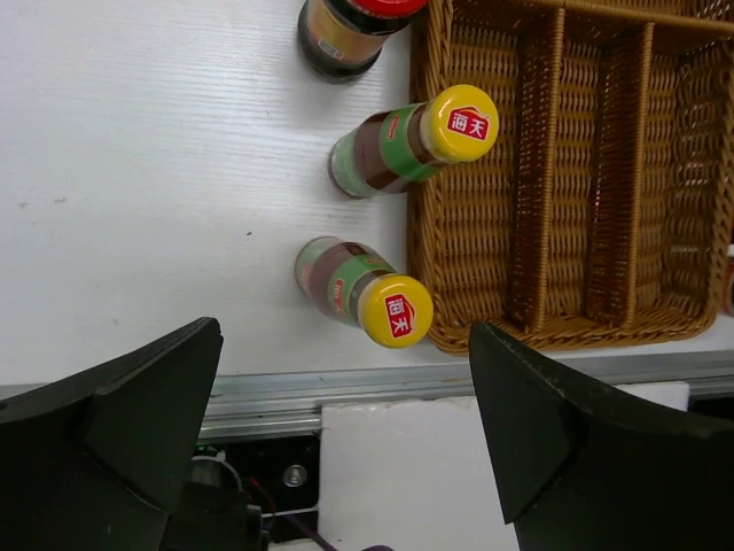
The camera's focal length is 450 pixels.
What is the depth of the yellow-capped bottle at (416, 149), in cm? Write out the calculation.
Real span ≈ 3.8 cm
Opposite edges: (399, 109), (428, 176)
Span in the image = √((428 - 399)² + (176 - 109)²) = 73 px
Depth = focal length × real span / span in the image = 450 × 3.8 / 73 = 23.4 cm
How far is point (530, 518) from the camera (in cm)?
9.4
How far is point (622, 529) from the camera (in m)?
0.065
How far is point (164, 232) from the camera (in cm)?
34.4
